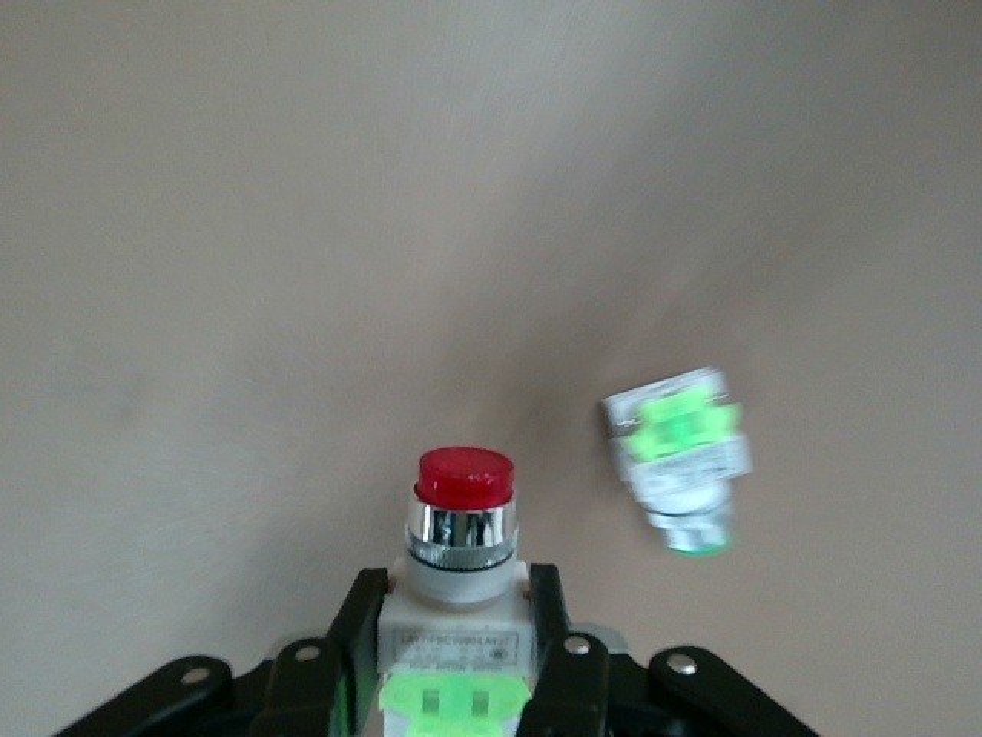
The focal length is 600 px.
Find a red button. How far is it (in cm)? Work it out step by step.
Pixel: (462, 479)
Edge pixels: (419, 479), (513, 479)
Apparent size = 513 − 419 = 94 px
Real size ≈ 2.3 cm
Distance from the camera = focal length × real size / apparent size = 600 × 2.3 / 94 = 14.7 cm
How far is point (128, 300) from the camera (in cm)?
20.0
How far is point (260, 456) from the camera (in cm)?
21.7
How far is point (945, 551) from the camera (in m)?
0.250
